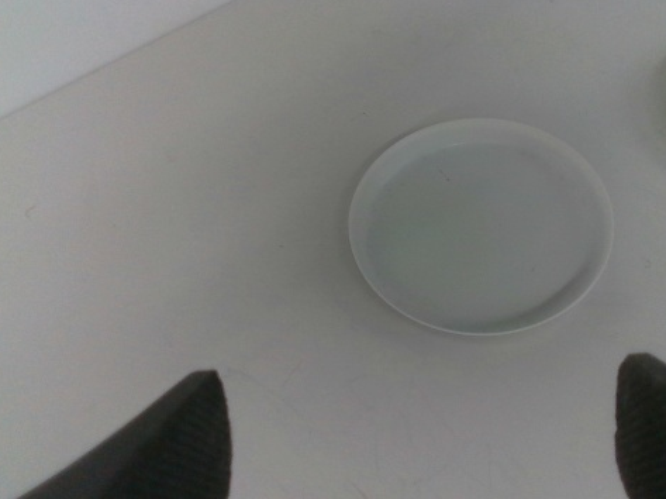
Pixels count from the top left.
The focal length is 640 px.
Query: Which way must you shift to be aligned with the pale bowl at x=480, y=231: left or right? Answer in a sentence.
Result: From the hand's current position, the pale bowl at x=480, y=231 is to the right.
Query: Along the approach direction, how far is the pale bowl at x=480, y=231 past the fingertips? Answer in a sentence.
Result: Along the tool axis, the pale bowl at x=480, y=231 sits beyond the tool tip by 338 mm.
